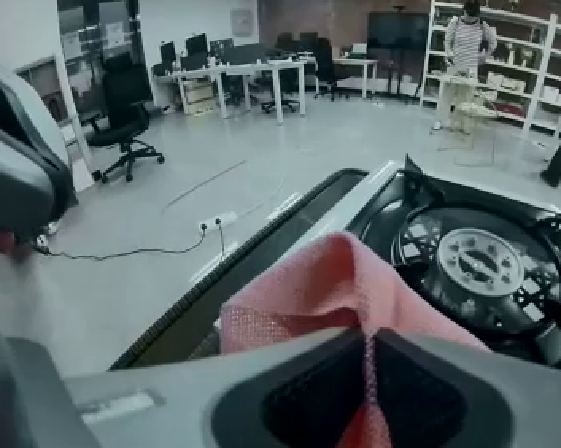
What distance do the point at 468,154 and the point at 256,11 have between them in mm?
6256

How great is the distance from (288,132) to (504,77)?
3.563 metres

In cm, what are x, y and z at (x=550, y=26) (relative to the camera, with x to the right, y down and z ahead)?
(346.9, -292.7, 126.7)

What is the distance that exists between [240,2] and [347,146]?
5.448 meters

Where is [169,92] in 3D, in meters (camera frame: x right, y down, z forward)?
(-2.503, -2.643, 4.858)

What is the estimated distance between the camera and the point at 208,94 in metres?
4.263

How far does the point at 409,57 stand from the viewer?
340.7cm

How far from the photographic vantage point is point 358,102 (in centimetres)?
376.4

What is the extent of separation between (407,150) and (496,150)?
3.647 feet

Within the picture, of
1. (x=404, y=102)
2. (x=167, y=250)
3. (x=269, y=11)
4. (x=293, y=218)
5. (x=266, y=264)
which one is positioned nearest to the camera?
(x=266, y=264)

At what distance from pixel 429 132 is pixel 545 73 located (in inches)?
96.53

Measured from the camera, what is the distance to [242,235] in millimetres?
1403

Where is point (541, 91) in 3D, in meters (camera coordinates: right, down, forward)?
(3.747, -2.100, 1.868)

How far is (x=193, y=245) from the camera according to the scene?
1421mm

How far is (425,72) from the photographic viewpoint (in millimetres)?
3114

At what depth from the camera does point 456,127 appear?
235.1cm

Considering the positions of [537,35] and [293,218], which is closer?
[293,218]

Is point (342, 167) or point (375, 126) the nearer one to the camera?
point (342, 167)

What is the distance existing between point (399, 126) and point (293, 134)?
1.328 meters

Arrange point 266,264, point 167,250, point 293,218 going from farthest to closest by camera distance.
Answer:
point 167,250 → point 293,218 → point 266,264

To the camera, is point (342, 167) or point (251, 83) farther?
point (251, 83)

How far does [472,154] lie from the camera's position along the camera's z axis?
175.4 centimetres

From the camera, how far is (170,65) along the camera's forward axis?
4.099 m
